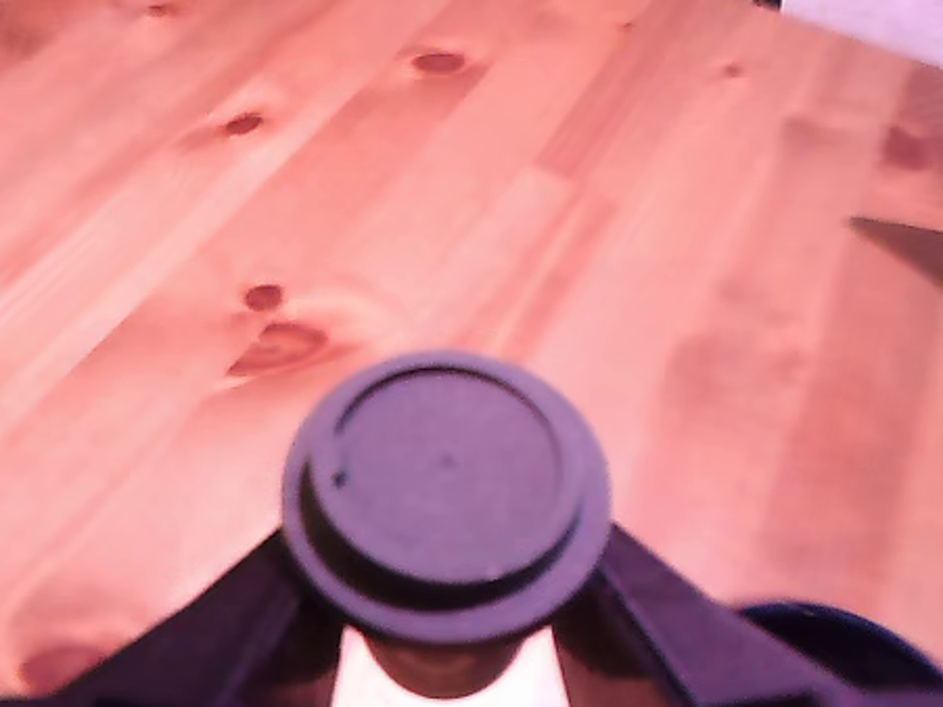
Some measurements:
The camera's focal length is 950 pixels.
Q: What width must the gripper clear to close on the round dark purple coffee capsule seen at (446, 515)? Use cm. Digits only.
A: 3.2
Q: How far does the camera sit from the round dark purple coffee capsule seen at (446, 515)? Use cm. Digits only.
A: 8.8
